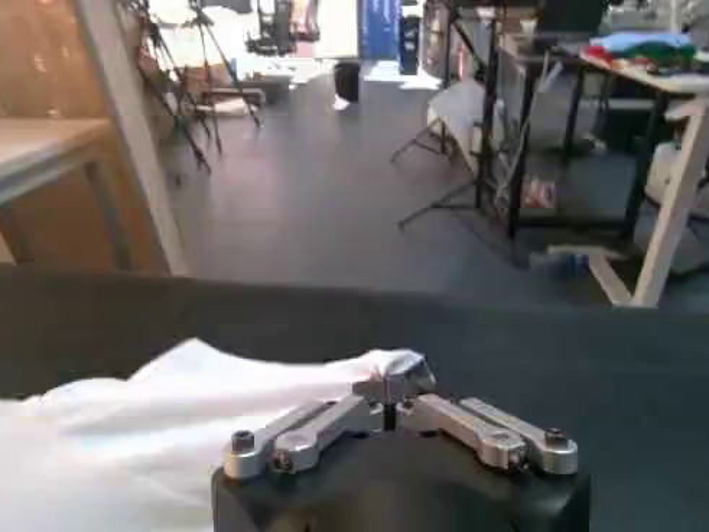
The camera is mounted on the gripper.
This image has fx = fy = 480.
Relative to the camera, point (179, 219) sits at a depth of 265 cm.
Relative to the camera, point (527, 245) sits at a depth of 213 cm.
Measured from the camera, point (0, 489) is 25 cm away.
